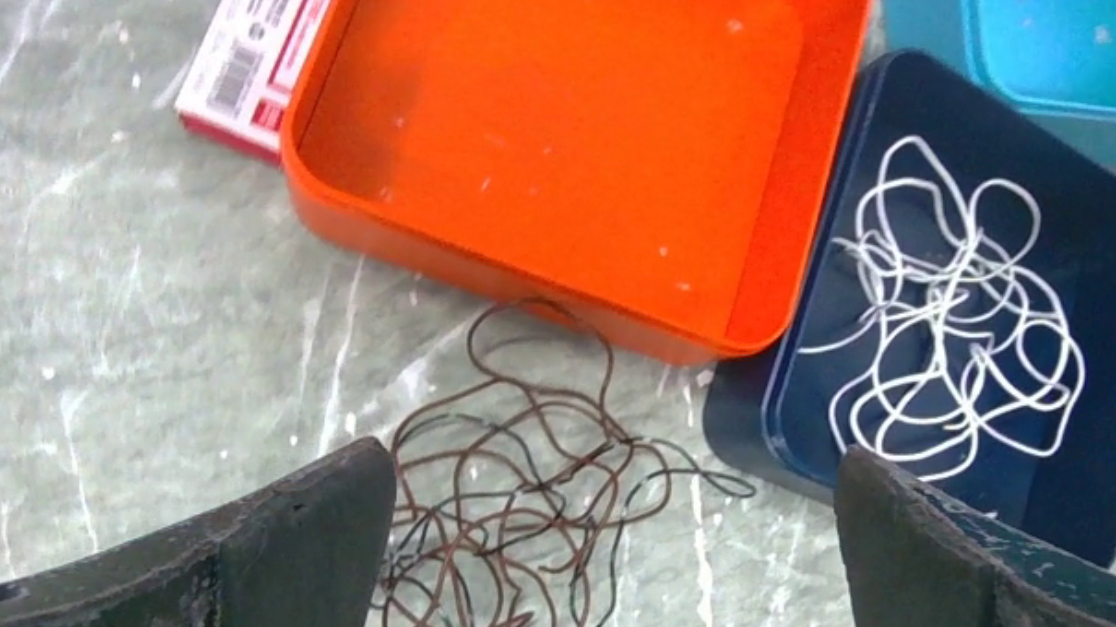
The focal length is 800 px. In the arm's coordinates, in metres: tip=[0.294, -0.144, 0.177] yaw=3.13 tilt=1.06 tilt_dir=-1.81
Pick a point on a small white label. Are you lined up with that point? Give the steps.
Small white label: at (246, 67)
Spot straight below the gripper: (462, 459)
Gap right in the picture ≈ -0.083 m
Gap up in the picture ≈ 0.133 m
Picture right, in the arm's axes = (cos(yaw), sin(yaw)) = (cos(3.13), sin(3.13)) = (-1.000, 0.012)
Picture up, in the arm's axes = (-sin(yaw), cos(yaw)) = (-0.012, -1.000)
Move = gap right * picture right + gap up * picture up = -0.083 * (-1.000, 0.012) + 0.133 * (-0.012, -1.000) = (0.081, -0.134) m
Target = tip + move = (0.294, -0.144) + (0.081, -0.134) = (0.375, -0.278) m
Distance to move = sqrt(0.081^2 + (-0.134)^2) = 0.157 m
Lined up (within 0.02 m)? 0.157 >= 0.02, so no
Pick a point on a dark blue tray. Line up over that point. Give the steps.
Dark blue tray: at (1104, 257)
Spot straight below the gripper: (462, 459)
Gap right in the picture ≈ 0.311 m
Gap up in the picture ≈ 0.105 m
Picture right, in the arm's axes = (cos(yaw), sin(yaw)) = (cos(3.13), sin(3.13)) = (-1.000, 0.012)
Picture up, in the arm's axes = (-sin(yaw), cos(yaw)) = (-0.012, -1.000)
Move = gap right * picture right + gap up * picture up = 0.311 * (-1.000, 0.012) + 0.105 * (-0.012, -1.000) = (-0.312, -0.101) m
Target = tip + move = (0.294, -0.144) + (-0.312, -0.101) = (-0.018, -0.245) m
Distance to move = sqrt((-0.312)^2 + (-0.101)^2) = 0.328 m
Lined up already (within 0.02 m)? 0.328 >= 0.02, so no
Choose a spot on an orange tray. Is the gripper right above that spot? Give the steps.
Orange tray: at (567, 113)
Spot straight below the gripper: (462, 459)
Gap right in the picture ≈ 0.035 m
Gap up in the picture ≈ 0.142 m
Picture right, in the arm's axes = (cos(yaw), sin(yaw)) = (cos(3.13), sin(3.13)) = (-1.000, 0.012)
Picture up, in the arm's axes = (-sin(yaw), cos(yaw)) = (-0.012, -1.000)
Move = gap right * picture right + gap up * picture up = 0.035 * (-1.000, 0.012) + 0.142 * (-0.012, -1.000) = (-0.037, -0.142) m
Target = tip + move = (0.294, -0.144) + (-0.037, -0.142) = (0.257, -0.286) m
Distance to move = sqrt((-0.037)^2 + (-0.142)^2) = 0.147 m
Lined up (within 0.02 m)? 0.147 >= 0.02, so no
